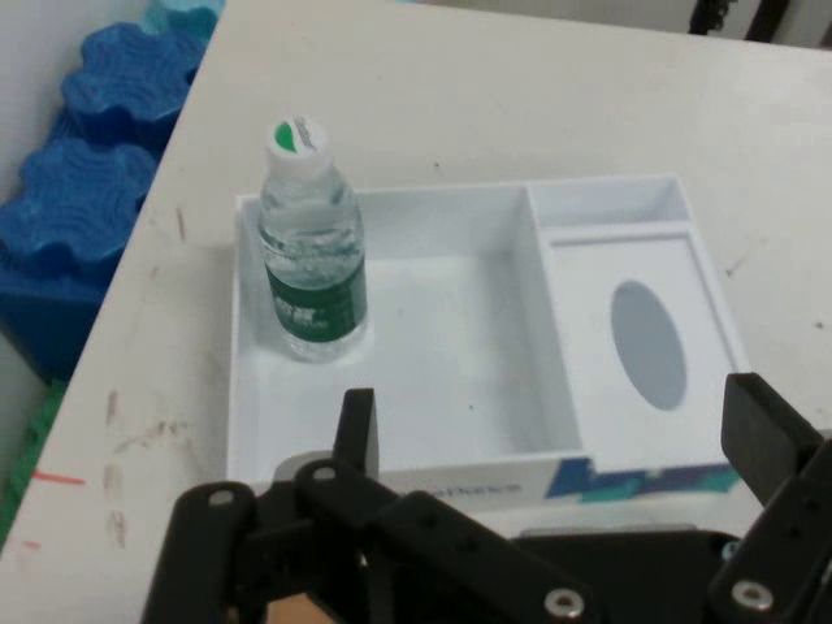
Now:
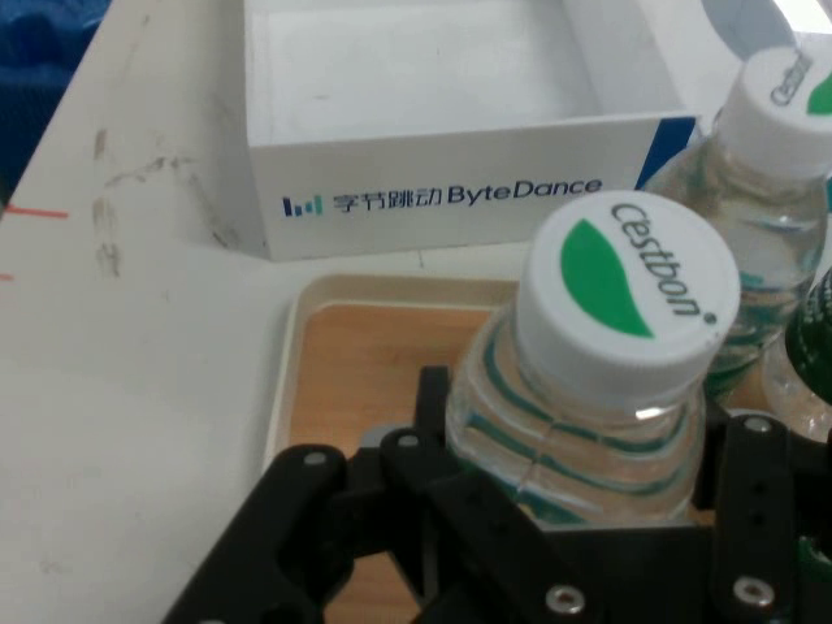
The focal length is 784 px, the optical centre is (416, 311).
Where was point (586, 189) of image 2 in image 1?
[506, 489]
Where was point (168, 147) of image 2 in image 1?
[168, 410]
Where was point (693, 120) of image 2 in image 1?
[587, 458]
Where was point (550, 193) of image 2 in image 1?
[478, 490]
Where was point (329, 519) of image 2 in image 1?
on the gripper
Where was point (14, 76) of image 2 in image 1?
[40, 287]
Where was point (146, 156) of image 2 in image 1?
[150, 420]
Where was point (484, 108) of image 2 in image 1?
[436, 372]
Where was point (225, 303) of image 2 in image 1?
hidden
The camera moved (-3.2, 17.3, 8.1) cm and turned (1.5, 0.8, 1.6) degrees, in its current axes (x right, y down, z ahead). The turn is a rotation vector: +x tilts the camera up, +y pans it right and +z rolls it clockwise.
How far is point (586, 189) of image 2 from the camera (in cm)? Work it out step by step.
In image 1: (506, 489)
Lens distortion: small
With the camera's turn undone = (506, 489) rotated by (-1.5, -0.8, -1.6) degrees = (501, 508)
Shift in y = 508 - 189 = 319 px
Pixels from centre = 508 - 311 = 197 px
Depth = (focal length * move down - pixels from centre * move ahead) / shift = (784 * 17.3 - 197 * 8.1) / 319 = (13563.2 - 1595.7) / 319 = 11967.5 / 319 = 37.5 cm
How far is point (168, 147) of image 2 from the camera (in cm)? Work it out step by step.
In image 1: (168, 410)
Lens distortion: small
With the camera's turn undone = (168, 410) rotated by (-1.5, -0.8, -1.6) degrees = (158, 439)
Shift in y = 439 - 147 = 292 px
Pixels from centre = 439 - 311 = 128 px
Depth = (focal length * move down - pixels from centre * move ahead) / shift = (784 * 17.3 - 128 * 8.1) / 292 = (13563.2 - 1036.8) / 292 = 12526.4 / 292 = 42.9 cm
